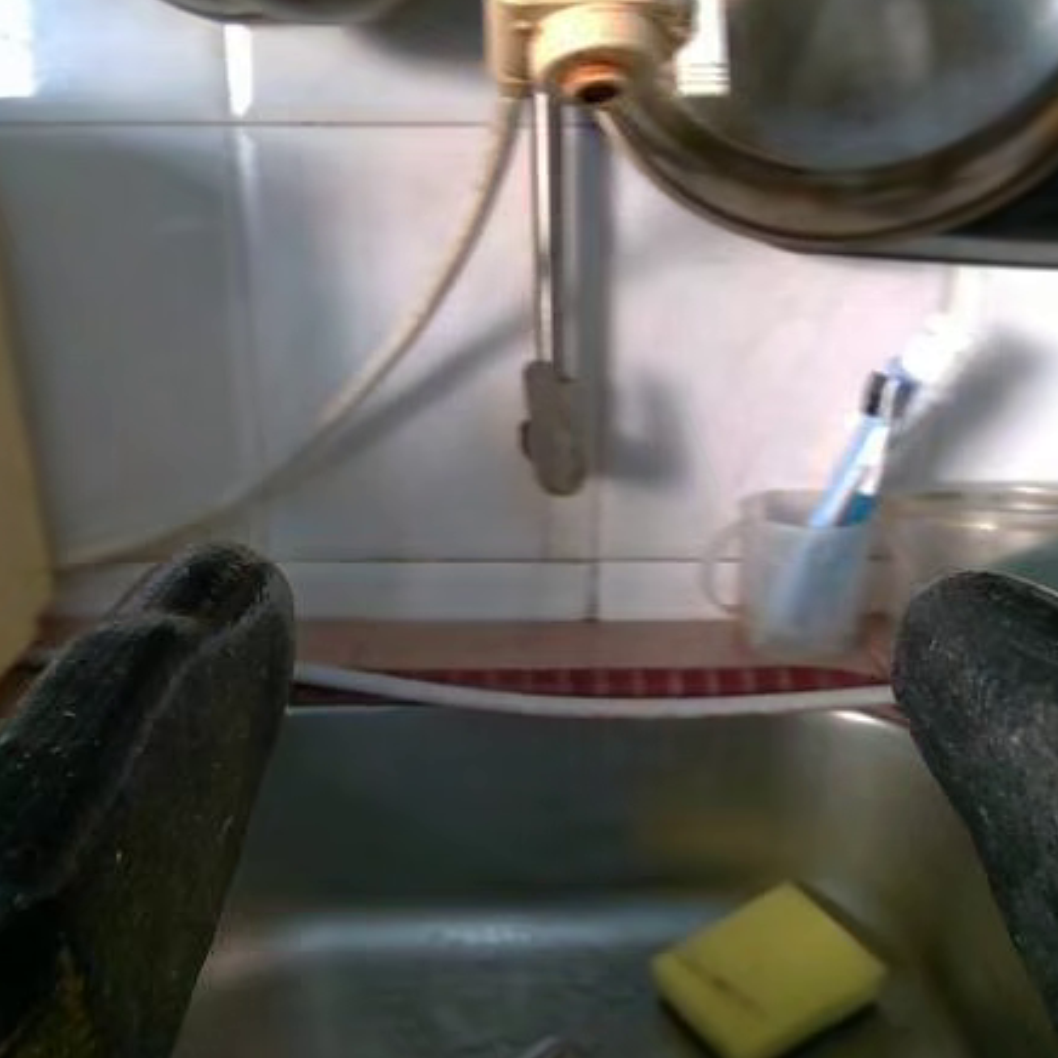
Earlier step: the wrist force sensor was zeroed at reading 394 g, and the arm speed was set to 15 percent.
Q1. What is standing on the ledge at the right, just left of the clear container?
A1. It is a translucent cup with a handle, holding toothbrushes.

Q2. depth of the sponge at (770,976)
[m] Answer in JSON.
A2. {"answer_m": 0.484}

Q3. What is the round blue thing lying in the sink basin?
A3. It's yellow and block-shaped, not round and blue.

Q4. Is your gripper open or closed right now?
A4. It's open.

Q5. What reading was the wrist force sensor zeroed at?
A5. The wrist force sensor was zeroed at a reading of 394 g.

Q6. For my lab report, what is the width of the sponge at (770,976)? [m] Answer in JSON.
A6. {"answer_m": 0.070}

